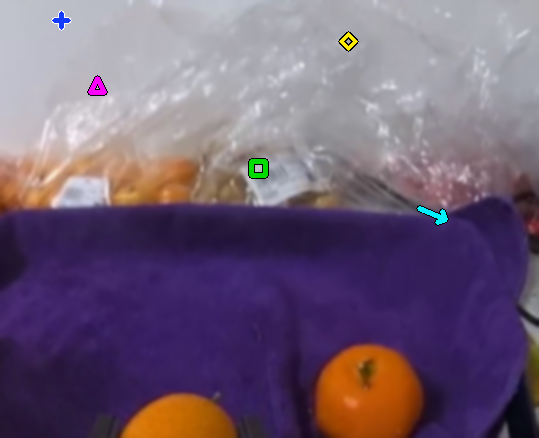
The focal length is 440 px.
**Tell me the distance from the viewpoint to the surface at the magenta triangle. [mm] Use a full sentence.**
The distance from the camera to the surface at the magenta triangle is 367 millimetres.

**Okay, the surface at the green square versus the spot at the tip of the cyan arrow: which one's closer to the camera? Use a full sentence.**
From the camera's viewpoint, the closer of the surface at the green square and the spot at the tip of the cyan arrow is the spot at the tip of the cyan arrow.

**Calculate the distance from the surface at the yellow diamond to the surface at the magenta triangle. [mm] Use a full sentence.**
The actual distance between the surface at the yellow diamond and the surface at the magenta triangle is close to 219 millimetres.

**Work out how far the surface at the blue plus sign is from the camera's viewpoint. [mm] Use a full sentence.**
The surface at the blue plus sign is at a depth of 379 millimetres.

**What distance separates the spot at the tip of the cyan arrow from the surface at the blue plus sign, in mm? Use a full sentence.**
The estimated distance from the surface at the blue plus sign to the spot at the tip of the cyan arrow is 388 millimetres.

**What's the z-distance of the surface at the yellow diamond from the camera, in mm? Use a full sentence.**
From where the picture was taken, the surface at the yellow diamond is about 310 millimetres away.

